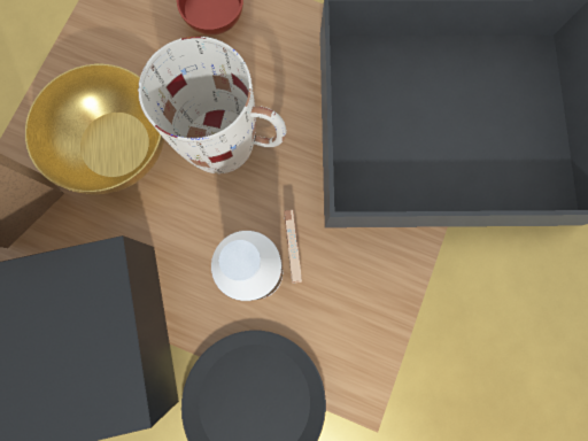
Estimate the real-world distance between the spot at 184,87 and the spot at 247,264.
about 226 millimetres

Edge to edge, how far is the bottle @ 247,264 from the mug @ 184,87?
about 80 millimetres

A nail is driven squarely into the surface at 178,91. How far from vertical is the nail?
about 86°

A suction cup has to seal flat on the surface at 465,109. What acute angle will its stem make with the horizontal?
about 90°

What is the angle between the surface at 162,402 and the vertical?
about 0°

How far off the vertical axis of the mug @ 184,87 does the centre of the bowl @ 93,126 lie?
about 120 millimetres

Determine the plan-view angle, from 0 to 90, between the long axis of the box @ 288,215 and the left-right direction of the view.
about 83°

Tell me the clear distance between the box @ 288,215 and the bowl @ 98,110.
about 144 millimetres

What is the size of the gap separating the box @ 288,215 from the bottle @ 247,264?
about 8 millimetres

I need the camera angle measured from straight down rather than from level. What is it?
about 10°

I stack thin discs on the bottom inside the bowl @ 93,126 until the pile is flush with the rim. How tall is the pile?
about 51 millimetres

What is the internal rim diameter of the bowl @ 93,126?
about 137 millimetres

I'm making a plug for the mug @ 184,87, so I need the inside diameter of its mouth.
about 93 millimetres

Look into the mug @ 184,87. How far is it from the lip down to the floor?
about 123 millimetres

